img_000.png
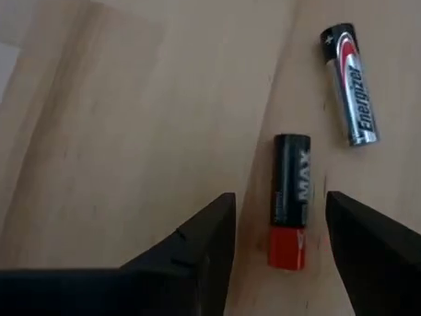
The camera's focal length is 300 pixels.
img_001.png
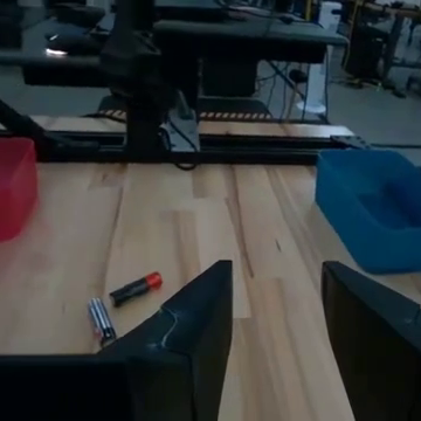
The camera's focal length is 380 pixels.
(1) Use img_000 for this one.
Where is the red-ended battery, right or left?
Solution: right
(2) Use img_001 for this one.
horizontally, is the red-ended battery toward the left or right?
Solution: left
